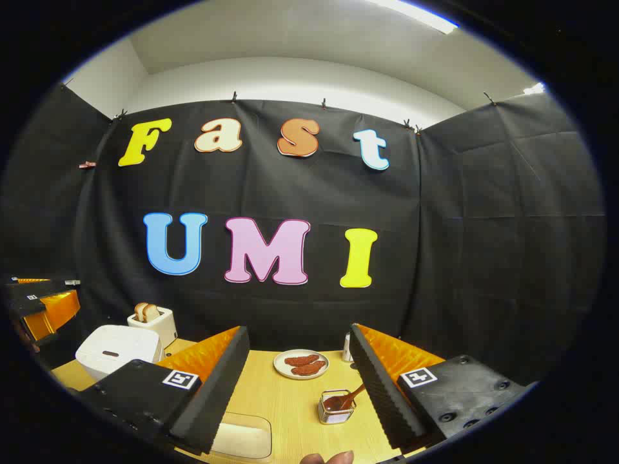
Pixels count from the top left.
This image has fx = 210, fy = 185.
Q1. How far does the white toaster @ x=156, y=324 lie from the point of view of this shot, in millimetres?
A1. About 521 mm

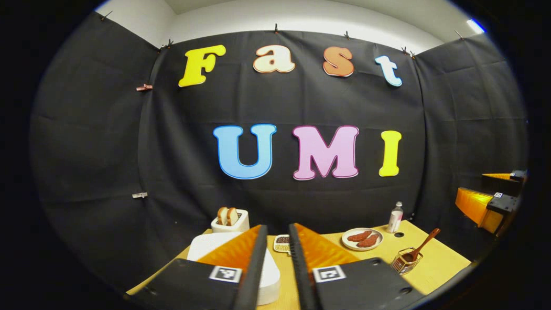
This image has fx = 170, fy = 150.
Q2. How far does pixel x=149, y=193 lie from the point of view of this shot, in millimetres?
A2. About 792 mm

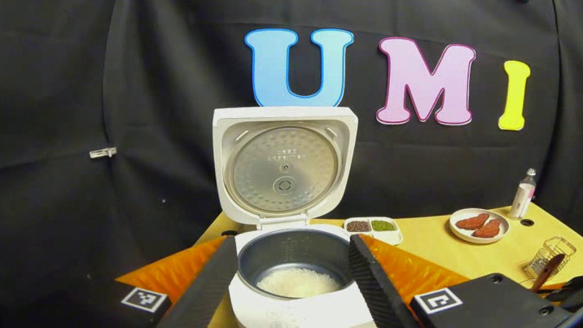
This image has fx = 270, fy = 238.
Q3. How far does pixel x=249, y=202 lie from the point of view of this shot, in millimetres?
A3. About 462 mm

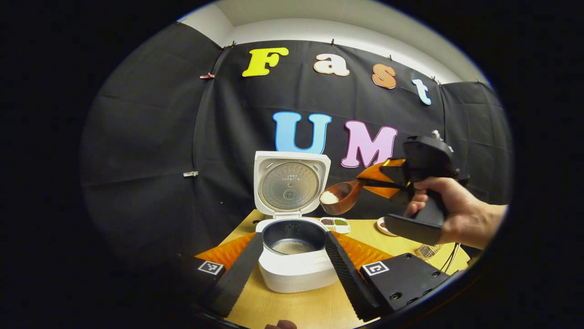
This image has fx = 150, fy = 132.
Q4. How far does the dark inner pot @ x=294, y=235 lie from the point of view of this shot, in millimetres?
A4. About 486 mm

